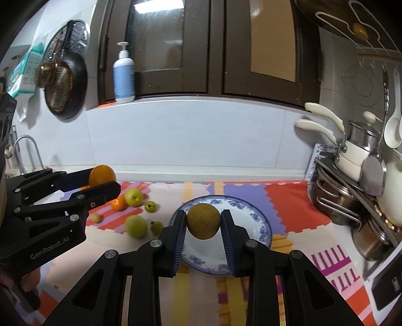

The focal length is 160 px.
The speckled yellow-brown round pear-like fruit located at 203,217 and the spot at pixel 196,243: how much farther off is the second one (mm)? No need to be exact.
172

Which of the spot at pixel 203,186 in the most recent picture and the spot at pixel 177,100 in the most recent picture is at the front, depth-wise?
spot at pixel 177,100 in the most recent picture

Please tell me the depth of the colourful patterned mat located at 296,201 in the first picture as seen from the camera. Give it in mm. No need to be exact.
395

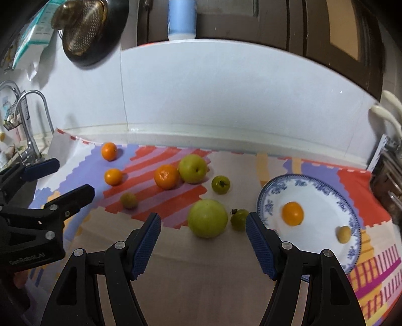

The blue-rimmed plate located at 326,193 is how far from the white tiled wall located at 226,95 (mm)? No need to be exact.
281

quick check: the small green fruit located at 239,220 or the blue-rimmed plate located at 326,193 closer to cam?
small green fruit

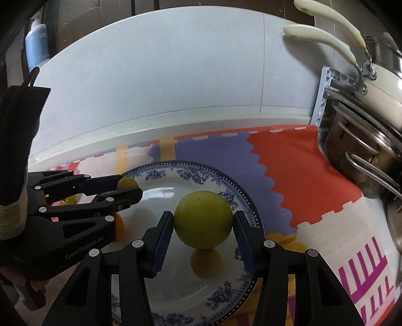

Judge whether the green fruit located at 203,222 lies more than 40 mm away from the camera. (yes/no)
Yes

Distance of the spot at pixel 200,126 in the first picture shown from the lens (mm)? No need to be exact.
385

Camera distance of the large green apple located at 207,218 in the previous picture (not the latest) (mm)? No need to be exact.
168

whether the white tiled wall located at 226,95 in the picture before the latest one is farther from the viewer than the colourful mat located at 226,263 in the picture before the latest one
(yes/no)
Yes

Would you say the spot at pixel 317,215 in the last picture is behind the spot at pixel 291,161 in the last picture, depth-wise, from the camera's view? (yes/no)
No

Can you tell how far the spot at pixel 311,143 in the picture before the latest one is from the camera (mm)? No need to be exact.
301

